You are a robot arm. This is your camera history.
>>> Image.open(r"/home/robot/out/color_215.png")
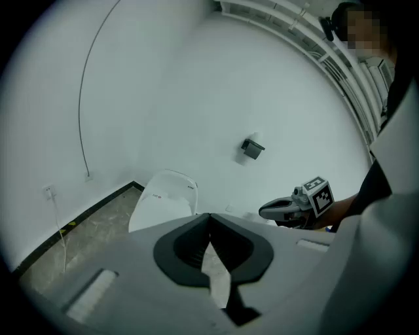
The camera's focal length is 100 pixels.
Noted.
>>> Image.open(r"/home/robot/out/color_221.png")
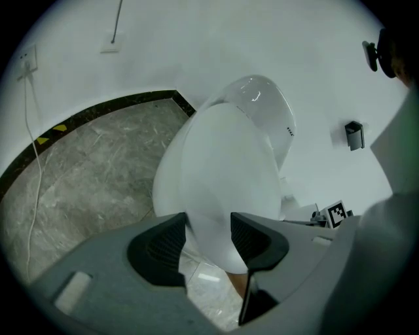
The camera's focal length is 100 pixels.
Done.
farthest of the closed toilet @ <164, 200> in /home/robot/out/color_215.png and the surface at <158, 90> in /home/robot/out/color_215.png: surface at <158, 90> in /home/robot/out/color_215.png
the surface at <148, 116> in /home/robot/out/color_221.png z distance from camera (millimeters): 595
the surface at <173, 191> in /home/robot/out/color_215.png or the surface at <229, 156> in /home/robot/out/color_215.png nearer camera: surface at <173, 191> in /home/robot/out/color_215.png
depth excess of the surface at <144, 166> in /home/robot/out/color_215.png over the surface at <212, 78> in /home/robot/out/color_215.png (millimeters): 284
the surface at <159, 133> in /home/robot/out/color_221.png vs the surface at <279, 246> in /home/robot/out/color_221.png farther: surface at <159, 133> in /home/robot/out/color_221.png
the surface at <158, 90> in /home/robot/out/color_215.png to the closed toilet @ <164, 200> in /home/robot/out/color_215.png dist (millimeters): 1132
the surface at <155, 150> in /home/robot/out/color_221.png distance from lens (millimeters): 549
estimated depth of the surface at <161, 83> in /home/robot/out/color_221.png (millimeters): 586
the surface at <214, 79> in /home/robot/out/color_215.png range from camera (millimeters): 800
